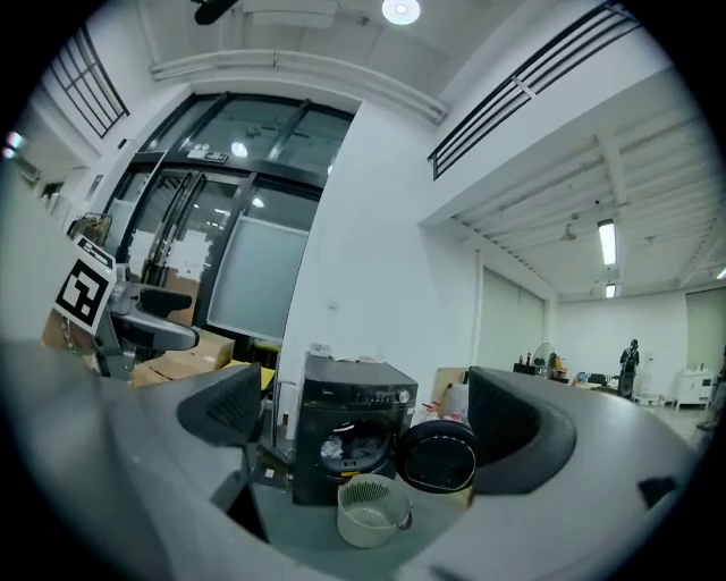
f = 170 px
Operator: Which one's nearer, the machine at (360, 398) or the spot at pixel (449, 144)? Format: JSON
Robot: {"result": "machine at (360, 398)"}
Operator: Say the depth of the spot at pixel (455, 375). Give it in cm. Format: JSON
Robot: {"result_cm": 188}
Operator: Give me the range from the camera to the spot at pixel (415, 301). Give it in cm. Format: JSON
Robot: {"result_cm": 183}
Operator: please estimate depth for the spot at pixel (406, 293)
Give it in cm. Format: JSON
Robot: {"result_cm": 180}
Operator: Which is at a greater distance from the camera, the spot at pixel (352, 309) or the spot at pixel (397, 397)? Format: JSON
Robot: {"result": "spot at pixel (352, 309)"}
